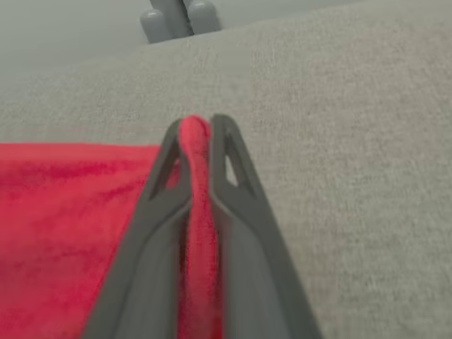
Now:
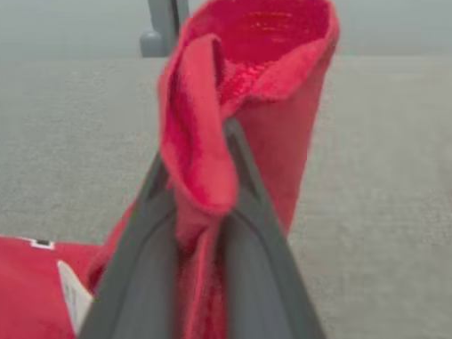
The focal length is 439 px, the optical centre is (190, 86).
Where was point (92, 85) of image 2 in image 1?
[39, 105]
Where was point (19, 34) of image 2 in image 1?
[12, 41]
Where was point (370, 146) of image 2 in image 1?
[439, 145]
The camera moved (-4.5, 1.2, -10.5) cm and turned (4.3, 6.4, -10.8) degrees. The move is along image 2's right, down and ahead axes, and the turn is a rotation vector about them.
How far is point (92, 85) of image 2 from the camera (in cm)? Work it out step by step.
Same point in image 1: (39, 105)
Lens distortion: small
With the camera's turn undone = (39, 105) rotated by (-4.3, -6.4, 10.8) degrees = (-23, 105)
Disparity in x = -23 - 92 = -115 px
Pixels from centre = -23 - 190 = -213 px
Depth = (focal length × move right - pixels from centre × move ahead) / disparity = (439 × (-4.5) - (-213) × (-10.5)) / (-115) = (-1975.5 - 2236.5) / (-115) = -4212 / (-115) = 36.6 cm
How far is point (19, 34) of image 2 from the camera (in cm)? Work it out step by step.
Same point in image 1: (12, 41)
Lens distortion: small
With the camera's turn undone = (12, 41) rotated by (-4.3, -6.4, 10.8) degrees = (-37, 34)
Disparity in x = -37 - 19 = -56 px
Pixels from centre = -37 - 190 = -227 px
Depth = (focal length × move right - pixels from centre × move ahead) / disparity = (439 × (-4.5) - (-227) × (-10.5)) / (-56) = (-1975.5 - 2383.5) / (-56) = -4359 / (-56) = 77.8 cm
